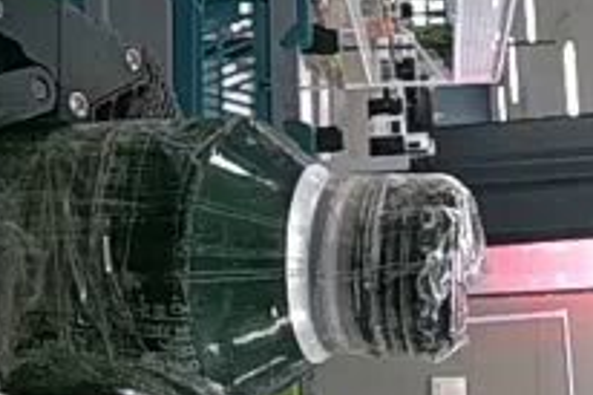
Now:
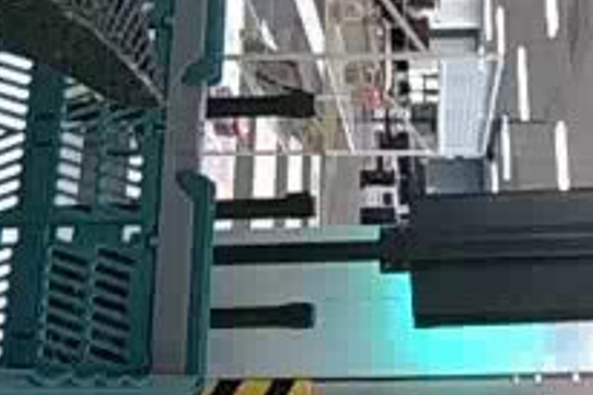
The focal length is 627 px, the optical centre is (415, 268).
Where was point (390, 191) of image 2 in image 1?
[397, 119]
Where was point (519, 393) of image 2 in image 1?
[539, 308]
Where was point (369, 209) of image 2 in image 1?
[378, 138]
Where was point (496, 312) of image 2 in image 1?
[518, 233]
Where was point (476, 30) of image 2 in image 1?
out of view
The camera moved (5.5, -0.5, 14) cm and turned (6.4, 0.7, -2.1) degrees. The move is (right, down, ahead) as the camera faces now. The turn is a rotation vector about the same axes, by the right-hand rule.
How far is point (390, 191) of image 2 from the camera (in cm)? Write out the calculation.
Same point in image 1: (397, 119)
Lens distortion: small
Without the rotation = (397, 119) rotated by (-6.4, -0.7, 2.1) degrees = (394, 191)
Shift in x = 394 − 390 = 4 px, too small to triangulate
Depth by eye ≈ 982.1 cm
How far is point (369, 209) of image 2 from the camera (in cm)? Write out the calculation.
Same point in image 1: (378, 138)
Lens distortion: small
Without the rotation = (378, 138) rotated by (-6.4, -0.7, 2.1) degrees = (374, 208)
Shift in x = 374 − 369 = 5 px, too small to triangulate
Depth by eye ≈ 974.5 cm
